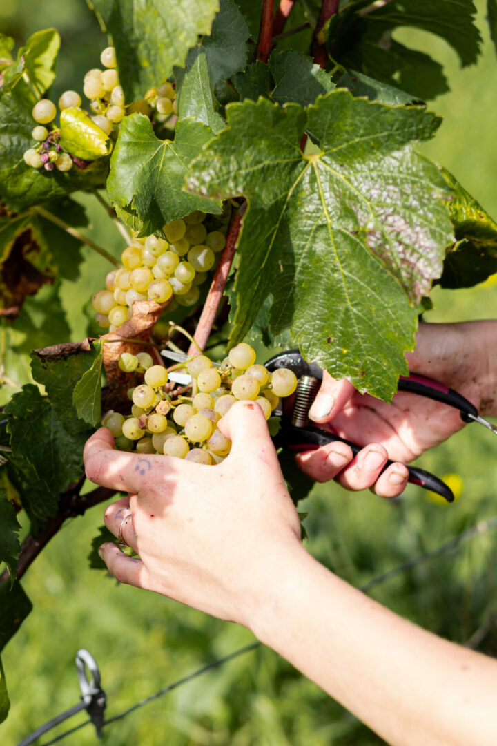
Q1. how long the green leaf at pixel (332, 226) in real life
Use a full sentence.
A1. The longest side of the green leaf at pixel (332, 226) is approximately 0.140 metres.

Q2. Ignore everything else; how wide is the reddish vine stem at pixel (217, 282)? Use a full sentence.
A2. The reddish vine stem at pixel (217, 282) has a width of 0.007 metres.

Q3. Edge to edge, how wide is the metal spring on shears? Use a full sentence.
A3. The span of the metal spring on shears from edge to edge is 0.010 metres.

Q4. Let me know the depth of the green leaf at pixel (332, 226). Use a full sentence.
A4. From the lens, the green leaf at pixel (332, 226) is about 0.484 metres away.

Q5. How much length does the metal spring on shears have? Use a full sentence.
A5. The actual length of the metal spring on shears is close to 0.030 metres.

